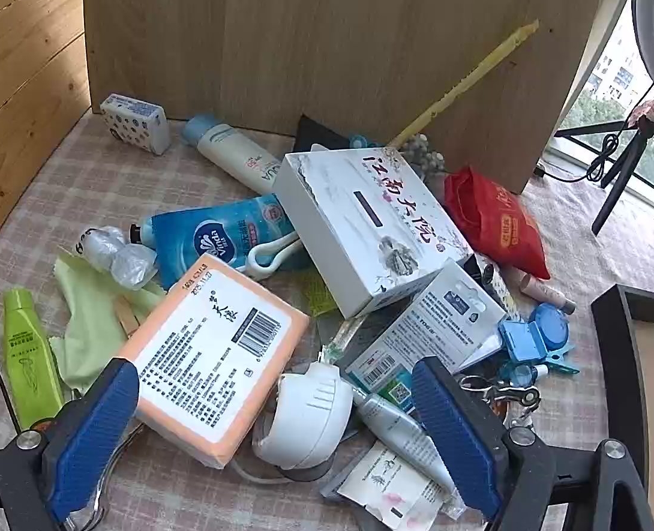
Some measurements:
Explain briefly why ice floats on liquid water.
Ice floats because water expands as it freezes, making ice less dense than liquid water.
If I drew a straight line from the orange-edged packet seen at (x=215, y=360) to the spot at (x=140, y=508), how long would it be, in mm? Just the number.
124
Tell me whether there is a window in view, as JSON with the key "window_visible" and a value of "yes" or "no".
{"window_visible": "yes"}
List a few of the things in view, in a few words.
boxes, green bottle, scissors, red pouch, green cloth
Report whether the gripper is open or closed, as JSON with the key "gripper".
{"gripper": "open"}
